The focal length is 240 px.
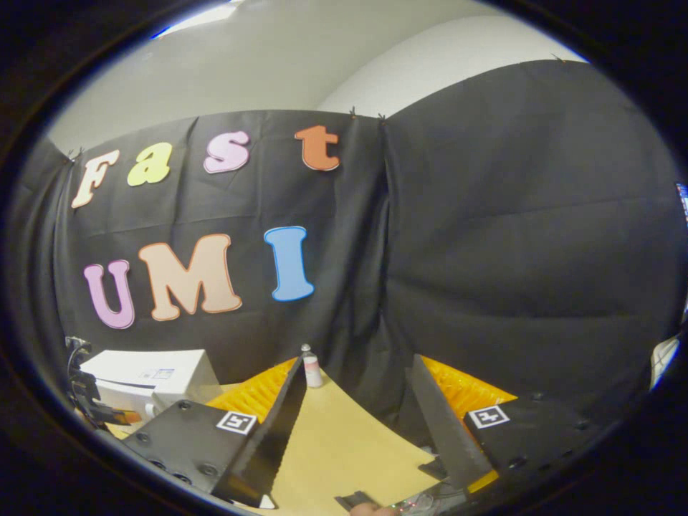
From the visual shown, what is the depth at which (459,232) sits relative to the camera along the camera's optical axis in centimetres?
68.7

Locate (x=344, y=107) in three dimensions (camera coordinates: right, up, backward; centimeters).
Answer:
(-1.8, 152.7, -163.3)

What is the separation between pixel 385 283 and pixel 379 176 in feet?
1.838

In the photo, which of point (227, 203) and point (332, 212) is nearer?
point (227, 203)

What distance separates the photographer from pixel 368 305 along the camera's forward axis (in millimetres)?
983

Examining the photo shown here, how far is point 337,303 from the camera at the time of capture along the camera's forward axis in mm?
921

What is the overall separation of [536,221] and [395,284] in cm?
63.2

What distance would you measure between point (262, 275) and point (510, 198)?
89.5 centimetres

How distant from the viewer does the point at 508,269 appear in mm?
532

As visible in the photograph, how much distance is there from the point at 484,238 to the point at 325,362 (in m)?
0.844

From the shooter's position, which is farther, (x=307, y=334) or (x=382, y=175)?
(x=382, y=175)

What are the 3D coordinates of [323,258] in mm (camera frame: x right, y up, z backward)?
(-84, -2, -934)

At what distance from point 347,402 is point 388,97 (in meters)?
1.823

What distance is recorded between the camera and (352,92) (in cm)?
153.5

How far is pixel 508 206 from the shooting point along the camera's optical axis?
0.529m

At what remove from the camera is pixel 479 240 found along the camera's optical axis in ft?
2.033

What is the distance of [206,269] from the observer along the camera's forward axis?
737 millimetres

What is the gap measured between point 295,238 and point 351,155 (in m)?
0.535

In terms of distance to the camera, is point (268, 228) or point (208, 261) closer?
point (208, 261)

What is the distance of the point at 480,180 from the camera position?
60.7 centimetres

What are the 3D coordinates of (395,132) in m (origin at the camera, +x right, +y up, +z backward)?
(0.246, 0.715, -0.967)
